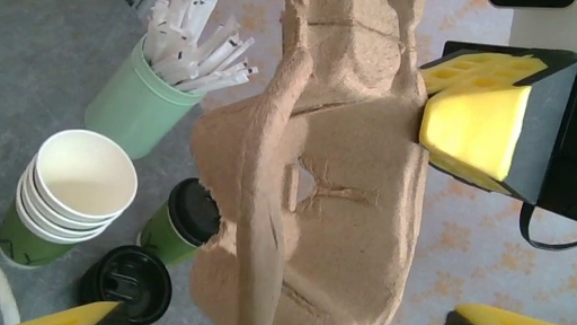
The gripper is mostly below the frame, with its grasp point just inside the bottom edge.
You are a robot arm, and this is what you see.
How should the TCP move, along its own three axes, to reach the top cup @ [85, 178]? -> 6.9 inches left, 4.4 inches down, 10.5 inches forward
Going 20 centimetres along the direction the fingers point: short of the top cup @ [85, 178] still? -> yes
